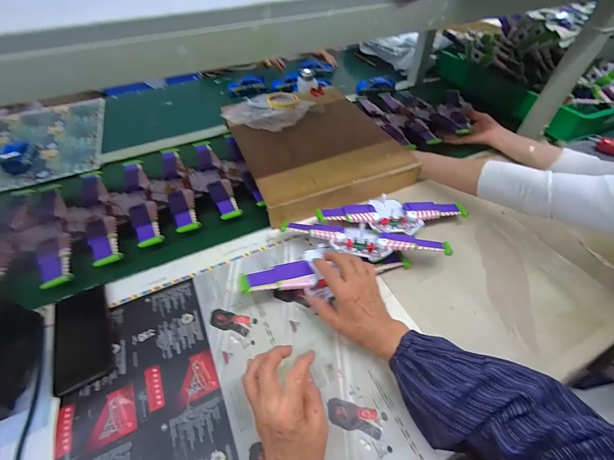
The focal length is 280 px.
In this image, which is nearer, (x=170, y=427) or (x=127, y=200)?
(x=170, y=427)

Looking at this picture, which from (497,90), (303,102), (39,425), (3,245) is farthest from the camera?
(497,90)

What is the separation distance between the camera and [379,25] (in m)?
1.188

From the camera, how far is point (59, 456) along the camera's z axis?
1.093 feet

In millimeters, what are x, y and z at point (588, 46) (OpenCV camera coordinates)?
(556, -363, 551)

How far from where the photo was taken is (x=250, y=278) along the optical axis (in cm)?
44.2

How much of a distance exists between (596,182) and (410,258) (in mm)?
283

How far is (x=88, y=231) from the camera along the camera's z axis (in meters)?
0.536

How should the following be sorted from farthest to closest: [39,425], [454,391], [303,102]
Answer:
[303,102], [39,425], [454,391]

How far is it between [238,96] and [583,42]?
883mm

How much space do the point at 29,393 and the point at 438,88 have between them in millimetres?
1270

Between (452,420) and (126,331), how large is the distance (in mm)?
456

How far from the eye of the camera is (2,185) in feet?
2.222

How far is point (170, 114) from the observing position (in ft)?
2.975

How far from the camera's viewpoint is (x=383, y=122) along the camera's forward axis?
808mm

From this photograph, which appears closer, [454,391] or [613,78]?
[454,391]

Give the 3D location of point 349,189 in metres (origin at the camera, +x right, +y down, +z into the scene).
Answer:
(0.086, -0.083, 0.568)

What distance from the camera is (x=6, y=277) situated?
479 millimetres

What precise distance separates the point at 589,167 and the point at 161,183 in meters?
0.909

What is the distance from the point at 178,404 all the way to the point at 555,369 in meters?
0.519

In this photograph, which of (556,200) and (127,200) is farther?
(127,200)

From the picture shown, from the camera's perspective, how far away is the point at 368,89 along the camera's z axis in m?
0.922

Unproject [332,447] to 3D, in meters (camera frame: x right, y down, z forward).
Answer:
(0.031, 0.265, 0.340)
